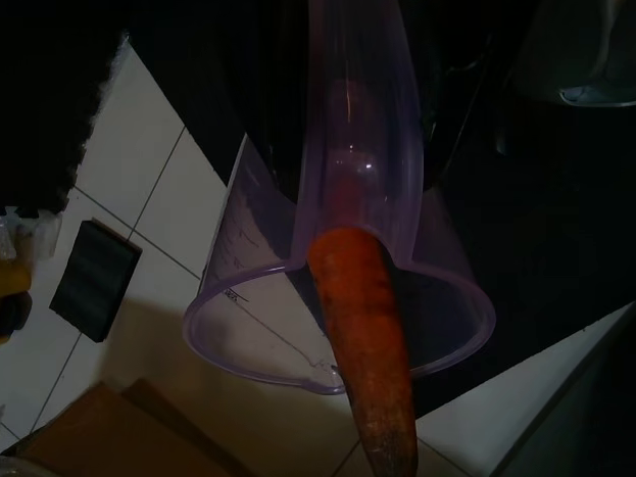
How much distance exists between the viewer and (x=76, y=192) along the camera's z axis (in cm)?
87.9

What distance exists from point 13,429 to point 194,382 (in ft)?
1.71

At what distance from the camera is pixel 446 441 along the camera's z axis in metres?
0.71

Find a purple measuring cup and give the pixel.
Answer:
(282,327)

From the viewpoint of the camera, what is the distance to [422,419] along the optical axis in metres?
0.72

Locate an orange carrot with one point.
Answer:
[369, 341]

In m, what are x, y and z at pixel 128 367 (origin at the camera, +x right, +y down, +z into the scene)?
(-0.416, 0.281, 0.876)

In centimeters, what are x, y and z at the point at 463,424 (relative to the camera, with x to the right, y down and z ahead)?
(25.6, 32.6, 70.1)

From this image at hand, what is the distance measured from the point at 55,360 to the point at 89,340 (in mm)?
111

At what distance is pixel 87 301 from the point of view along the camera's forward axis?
2.826 feet

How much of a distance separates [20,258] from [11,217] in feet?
0.41

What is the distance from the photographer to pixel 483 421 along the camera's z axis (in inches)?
27.22

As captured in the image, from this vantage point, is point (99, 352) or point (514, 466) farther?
point (99, 352)

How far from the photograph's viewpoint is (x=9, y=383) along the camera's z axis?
0.96 metres

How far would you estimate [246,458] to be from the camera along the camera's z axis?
83.4 cm

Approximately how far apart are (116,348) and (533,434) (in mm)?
835

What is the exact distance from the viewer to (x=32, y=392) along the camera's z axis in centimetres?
94.4

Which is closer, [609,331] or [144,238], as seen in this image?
[609,331]
